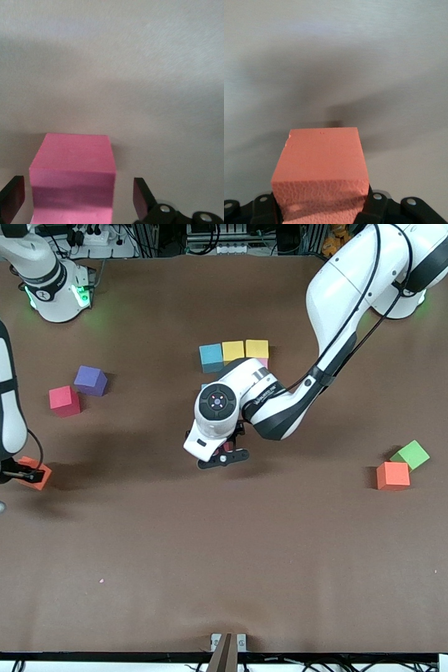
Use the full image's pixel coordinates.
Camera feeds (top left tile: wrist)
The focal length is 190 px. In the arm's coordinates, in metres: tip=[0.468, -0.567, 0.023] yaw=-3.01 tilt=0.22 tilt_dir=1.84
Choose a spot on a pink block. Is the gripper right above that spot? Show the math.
Pink block: at (73, 174)
Where the gripper would land: (79, 187)
Gap right in the picture ≈ -0.001 m
Gap up in the picture ≈ 0.034 m
Picture right, in the arm's axes = (cos(yaw), sin(yaw)) = (cos(-3.01), sin(-3.01)) = (-0.991, -0.131)
Picture up, in the arm's axes = (-sin(yaw), cos(yaw)) = (0.131, -0.991)
Move = gap right · picture right + gap up · picture up = -0.001 · (-0.991, -0.131) + 0.034 · (0.131, -0.991) = (0.005, -0.034) m
Goal = tip + move = (0.468, -0.567) + (0.005, -0.034) = (0.473, -0.601) m
Length of the move = √(0.005² + (-0.034)²) = 0.034 m
Lined up (within 0.02 m)? 0.034 ≥ 0.02, so no
